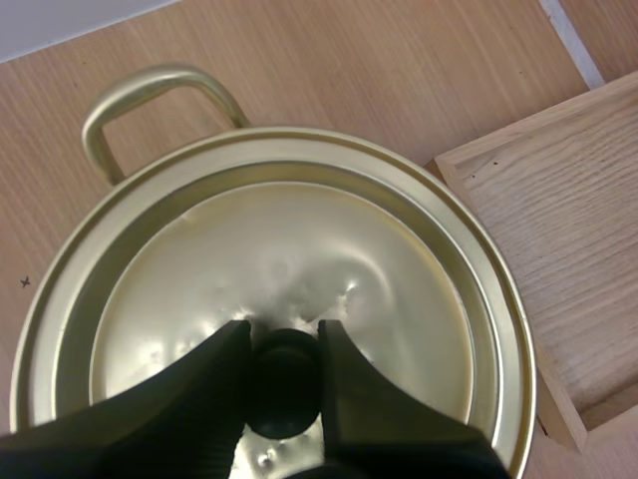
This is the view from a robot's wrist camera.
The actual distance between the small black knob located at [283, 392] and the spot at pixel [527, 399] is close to 9cm.
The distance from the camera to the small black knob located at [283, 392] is 11cm.
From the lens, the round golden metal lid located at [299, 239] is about 14cm away.
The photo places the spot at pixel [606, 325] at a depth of 21cm.
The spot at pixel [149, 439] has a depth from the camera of 6cm.
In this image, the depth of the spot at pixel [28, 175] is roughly 20cm.
